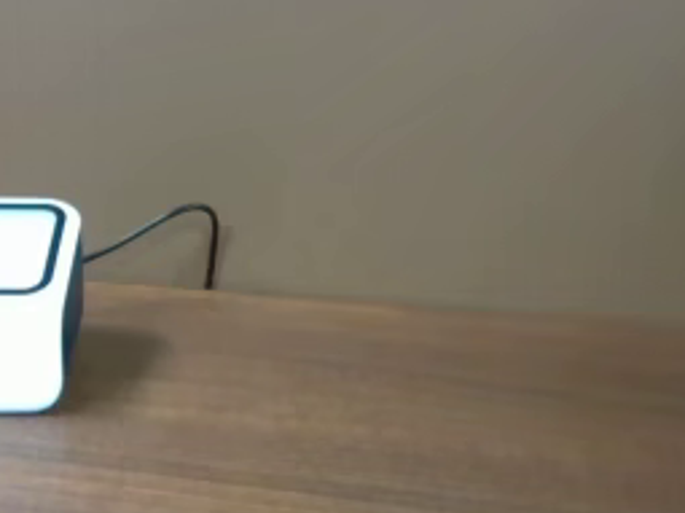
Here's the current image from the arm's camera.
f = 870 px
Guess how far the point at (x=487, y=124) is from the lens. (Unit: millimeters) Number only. 591
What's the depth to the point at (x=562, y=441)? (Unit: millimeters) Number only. 478
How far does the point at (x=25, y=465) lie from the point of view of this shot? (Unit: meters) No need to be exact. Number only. 0.43
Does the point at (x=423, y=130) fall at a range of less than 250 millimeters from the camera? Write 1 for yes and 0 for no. 0
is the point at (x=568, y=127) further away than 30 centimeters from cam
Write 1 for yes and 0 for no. 1
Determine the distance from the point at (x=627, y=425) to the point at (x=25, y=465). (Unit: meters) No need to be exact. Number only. 0.33
